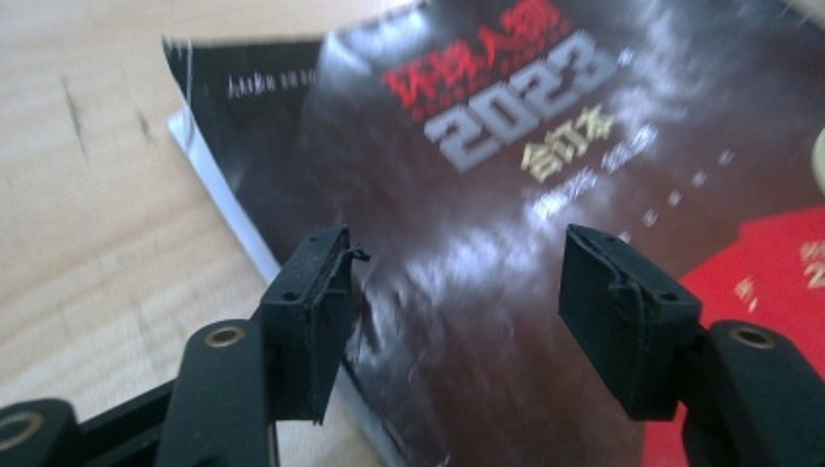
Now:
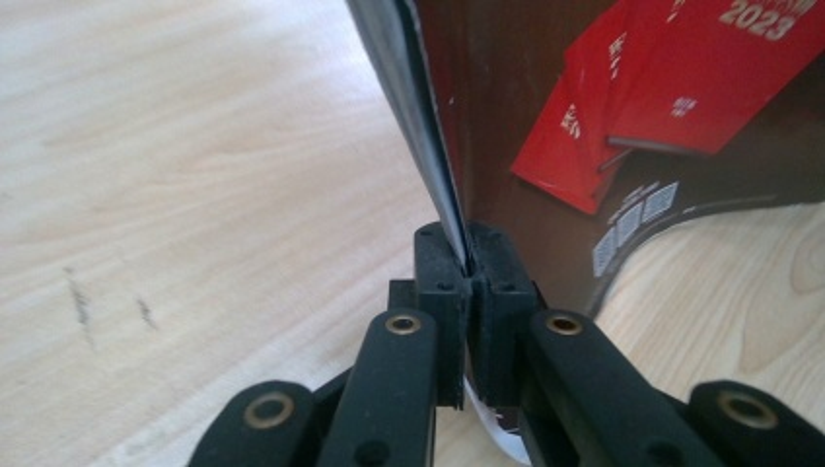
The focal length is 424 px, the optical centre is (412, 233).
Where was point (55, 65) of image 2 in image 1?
out of view
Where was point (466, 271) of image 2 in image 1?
on the gripper
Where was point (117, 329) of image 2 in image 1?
[114, 142]
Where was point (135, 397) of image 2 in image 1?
[129, 210]
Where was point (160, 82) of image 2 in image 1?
out of view
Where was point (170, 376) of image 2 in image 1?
[168, 192]
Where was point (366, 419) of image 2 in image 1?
on the gripper
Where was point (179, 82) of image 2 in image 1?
out of view
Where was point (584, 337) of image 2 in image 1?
on the gripper
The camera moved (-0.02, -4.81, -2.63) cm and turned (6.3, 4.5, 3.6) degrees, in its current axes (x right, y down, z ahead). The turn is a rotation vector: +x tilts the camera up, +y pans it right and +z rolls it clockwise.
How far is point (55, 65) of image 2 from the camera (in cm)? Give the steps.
Match in image 1: out of view, so can't triangulate
Depth by eye: about 24.5 cm
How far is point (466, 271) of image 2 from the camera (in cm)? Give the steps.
Match in image 1: it moves with the camera, so can't triangulate
Depth by eye: about 8.9 cm
